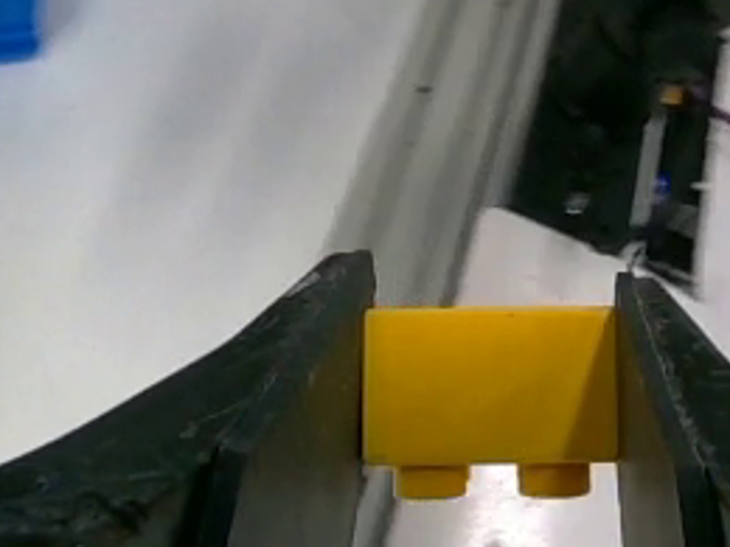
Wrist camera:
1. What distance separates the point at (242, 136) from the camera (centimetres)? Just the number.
54.8
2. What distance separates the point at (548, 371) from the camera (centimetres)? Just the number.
13.4
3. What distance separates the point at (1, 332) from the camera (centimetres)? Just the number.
47.1
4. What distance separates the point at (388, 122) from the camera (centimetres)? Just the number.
58.2
